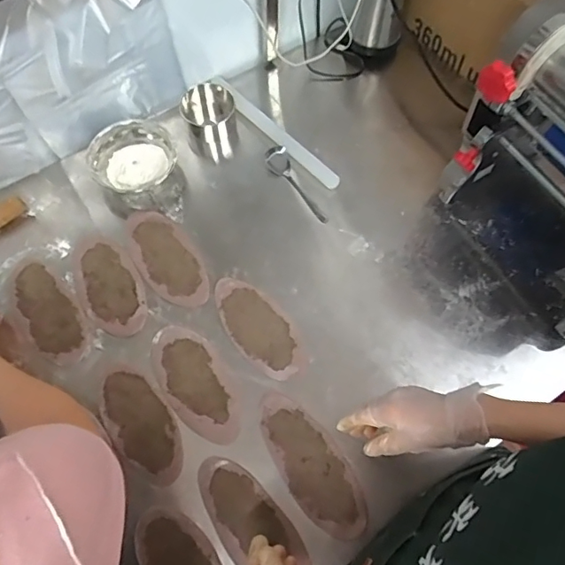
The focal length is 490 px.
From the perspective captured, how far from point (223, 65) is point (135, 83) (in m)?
0.25

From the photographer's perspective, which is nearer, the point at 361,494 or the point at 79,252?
the point at 361,494

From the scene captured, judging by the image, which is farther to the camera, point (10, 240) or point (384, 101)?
point (384, 101)

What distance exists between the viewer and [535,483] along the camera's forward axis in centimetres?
33.3

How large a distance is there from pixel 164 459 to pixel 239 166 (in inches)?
19.34

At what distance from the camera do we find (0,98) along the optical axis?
2.344 feet

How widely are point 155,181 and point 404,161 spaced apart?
1.627ft

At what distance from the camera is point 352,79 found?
96.8cm

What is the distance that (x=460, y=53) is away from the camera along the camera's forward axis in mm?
936

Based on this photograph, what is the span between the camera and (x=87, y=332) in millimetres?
749

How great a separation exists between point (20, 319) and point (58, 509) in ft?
1.68

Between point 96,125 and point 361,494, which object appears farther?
point 96,125

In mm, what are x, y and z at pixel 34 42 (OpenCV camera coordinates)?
(-337, -328, 674)

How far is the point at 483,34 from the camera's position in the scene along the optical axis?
0.88m

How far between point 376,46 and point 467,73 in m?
0.18

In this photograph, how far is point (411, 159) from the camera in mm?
1023

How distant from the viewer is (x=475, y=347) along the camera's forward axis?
2.482 feet

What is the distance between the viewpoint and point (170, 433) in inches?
27.43

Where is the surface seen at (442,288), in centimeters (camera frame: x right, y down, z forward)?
(25.5, 0.9, 78.8)

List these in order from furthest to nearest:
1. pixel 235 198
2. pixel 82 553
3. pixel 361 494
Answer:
1. pixel 235 198
2. pixel 361 494
3. pixel 82 553

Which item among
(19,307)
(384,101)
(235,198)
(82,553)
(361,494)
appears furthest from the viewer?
(384,101)

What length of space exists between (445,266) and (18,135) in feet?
2.34

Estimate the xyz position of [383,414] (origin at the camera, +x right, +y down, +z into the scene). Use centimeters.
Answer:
(11.4, 14.8, 55.6)
